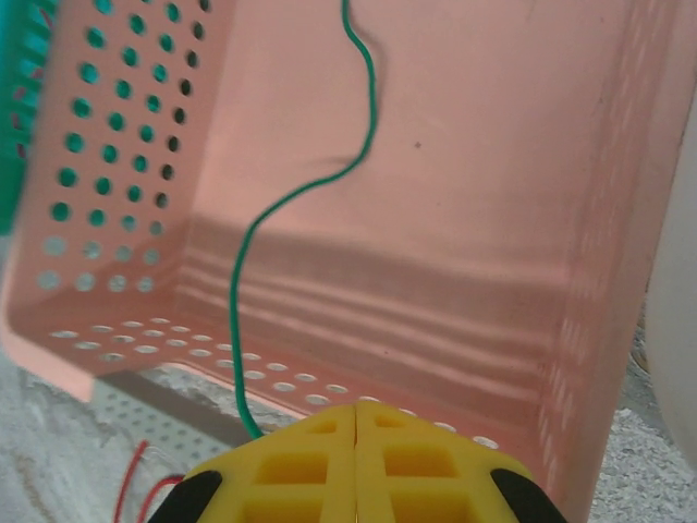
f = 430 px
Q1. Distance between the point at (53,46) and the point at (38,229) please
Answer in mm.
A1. about 72 millimeters

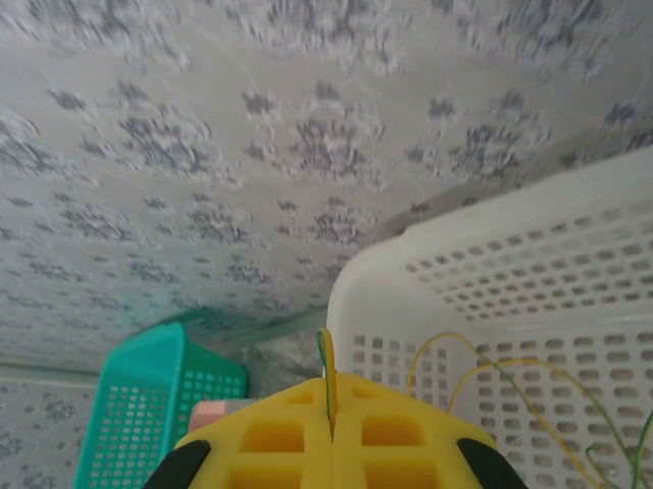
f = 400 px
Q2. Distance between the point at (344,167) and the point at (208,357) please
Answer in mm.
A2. about 304 millimeters

